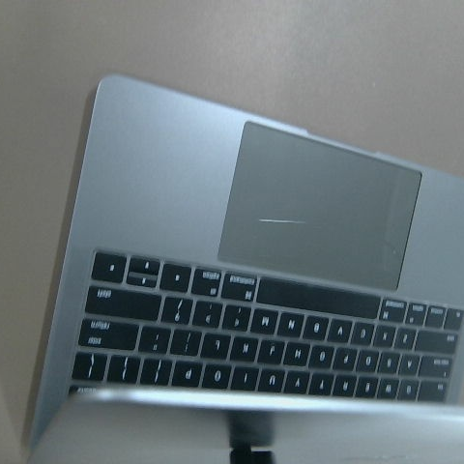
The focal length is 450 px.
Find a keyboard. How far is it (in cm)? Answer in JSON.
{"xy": [165, 323], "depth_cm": 26.1}
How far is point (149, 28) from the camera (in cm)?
24.9
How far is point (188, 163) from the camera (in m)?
0.256
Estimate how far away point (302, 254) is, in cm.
28.6
